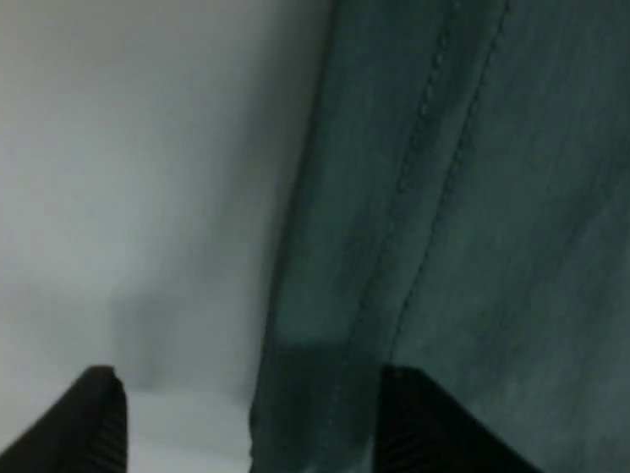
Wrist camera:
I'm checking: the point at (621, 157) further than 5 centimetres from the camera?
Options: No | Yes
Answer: Yes
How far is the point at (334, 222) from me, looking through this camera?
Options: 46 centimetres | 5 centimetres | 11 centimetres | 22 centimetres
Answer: 11 centimetres
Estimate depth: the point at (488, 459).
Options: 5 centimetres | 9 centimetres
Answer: 9 centimetres
